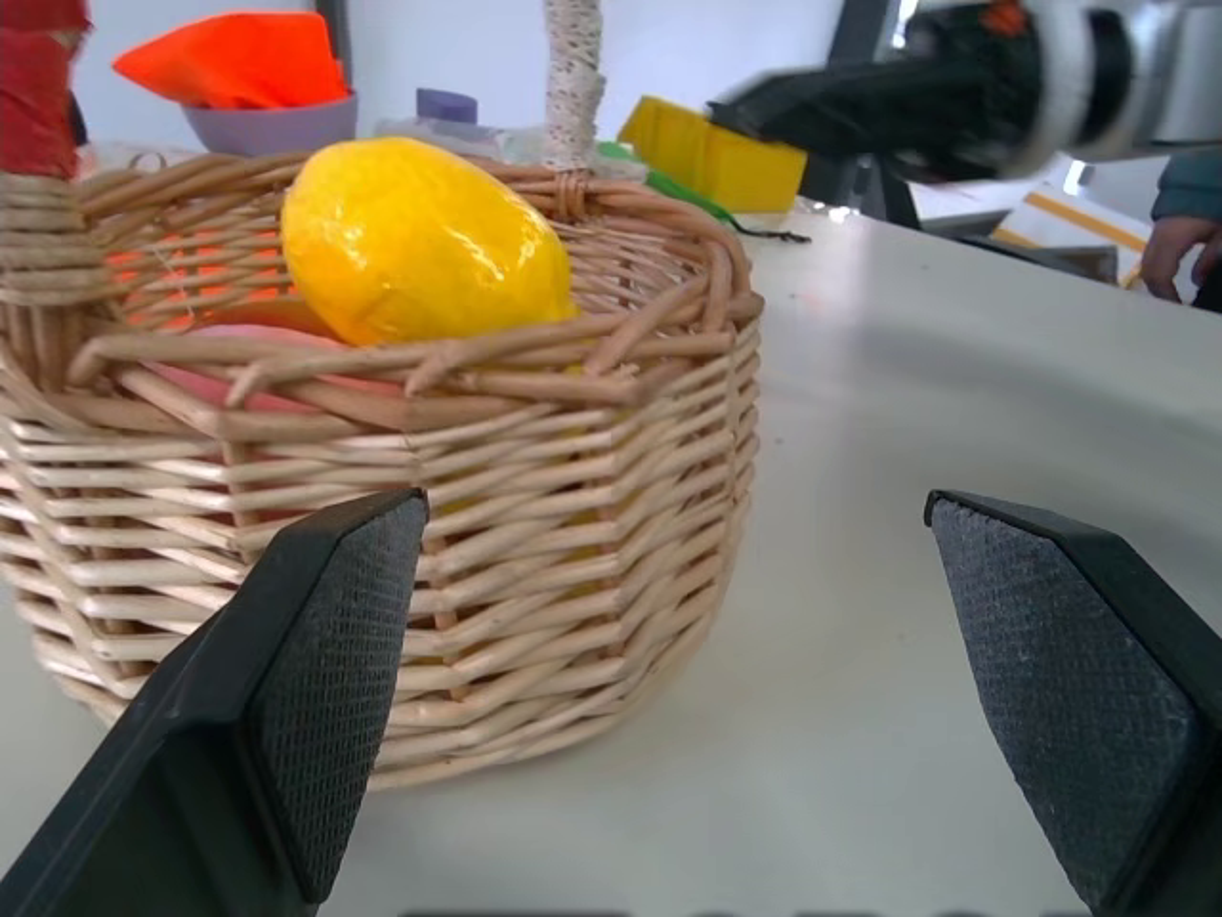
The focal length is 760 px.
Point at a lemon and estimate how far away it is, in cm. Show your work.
Location: (422, 237)
Edges: (284, 249), (550, 226)
Apparent span = √((550 - 284)² + (249 - 226)²) = 267 px
Actual span ≈ 6.2 cm
Distance from the camera = focal length · actual span / apparent span = 760 · 6.2 / 267 = 17.6 cm
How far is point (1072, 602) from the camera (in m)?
0.072
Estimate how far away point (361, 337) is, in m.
0.175
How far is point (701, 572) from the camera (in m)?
0.183
